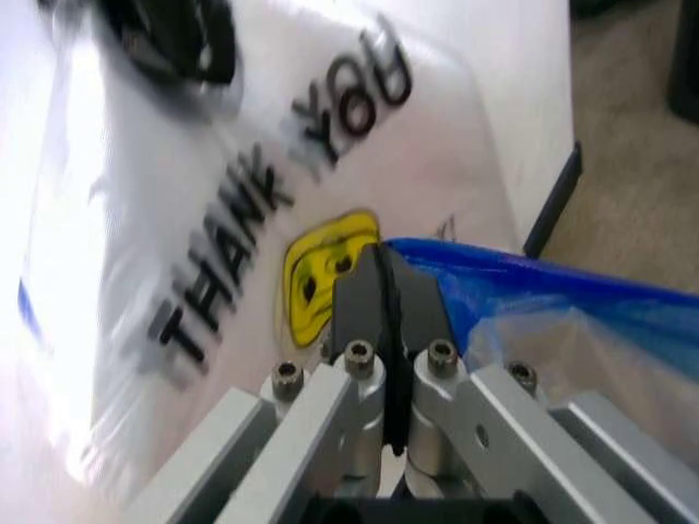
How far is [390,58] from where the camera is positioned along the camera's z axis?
245 mm

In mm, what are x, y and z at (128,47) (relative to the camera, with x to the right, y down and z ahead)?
(-116, -86, 186)

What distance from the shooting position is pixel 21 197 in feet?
0.622

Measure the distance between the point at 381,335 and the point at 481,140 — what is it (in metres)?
0.244

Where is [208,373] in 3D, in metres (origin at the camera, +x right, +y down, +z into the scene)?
(-0.087, 0.052, 0.221)

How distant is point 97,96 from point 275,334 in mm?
160

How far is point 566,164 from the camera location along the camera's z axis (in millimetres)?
650

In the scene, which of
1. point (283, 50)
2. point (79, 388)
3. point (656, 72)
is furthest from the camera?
point (656, 72)

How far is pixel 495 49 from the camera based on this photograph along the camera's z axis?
1.408 ft

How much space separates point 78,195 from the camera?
0.576ft

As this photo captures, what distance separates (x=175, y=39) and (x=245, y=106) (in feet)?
0.159

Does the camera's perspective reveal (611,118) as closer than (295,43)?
No

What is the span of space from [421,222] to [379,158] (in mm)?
66

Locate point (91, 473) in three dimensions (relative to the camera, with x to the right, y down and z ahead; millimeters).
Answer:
(-127, 78, 174)

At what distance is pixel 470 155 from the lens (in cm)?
30.4

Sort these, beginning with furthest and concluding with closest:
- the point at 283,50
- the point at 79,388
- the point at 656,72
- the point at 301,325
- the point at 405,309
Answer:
the point at 656,72
the point at 301,325
the point at 283,50
the point at 79,388
the point at 405,309

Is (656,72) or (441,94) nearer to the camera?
(441,94)

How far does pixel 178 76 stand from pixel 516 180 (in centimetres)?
48.2

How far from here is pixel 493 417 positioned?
0.073m

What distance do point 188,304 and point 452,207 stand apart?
228 mm

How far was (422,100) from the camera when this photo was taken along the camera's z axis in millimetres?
266

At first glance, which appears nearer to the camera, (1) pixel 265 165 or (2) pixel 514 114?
(1) pixel 265 165

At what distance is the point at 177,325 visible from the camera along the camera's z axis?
20.5 centimetres
